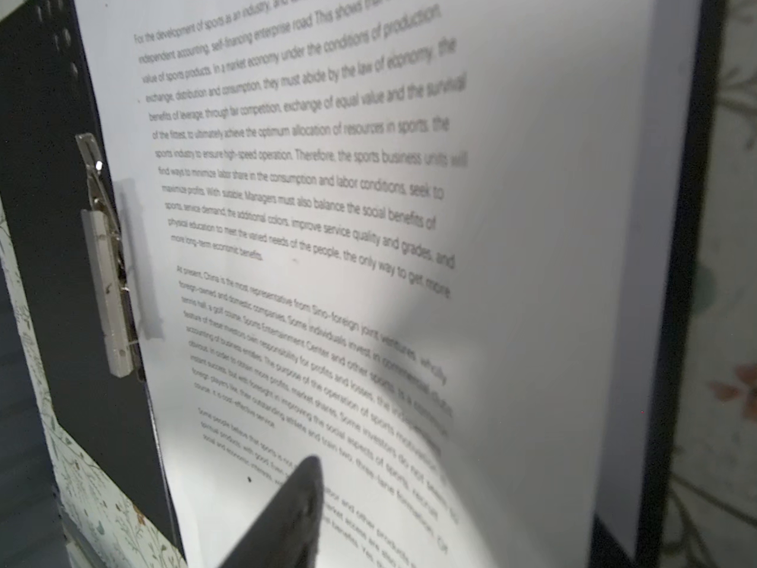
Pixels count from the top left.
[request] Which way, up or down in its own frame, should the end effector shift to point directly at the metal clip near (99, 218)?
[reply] up
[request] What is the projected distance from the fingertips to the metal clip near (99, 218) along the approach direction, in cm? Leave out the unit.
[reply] 8.8
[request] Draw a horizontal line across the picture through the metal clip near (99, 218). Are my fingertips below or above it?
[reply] below
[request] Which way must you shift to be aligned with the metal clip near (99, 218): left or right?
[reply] left
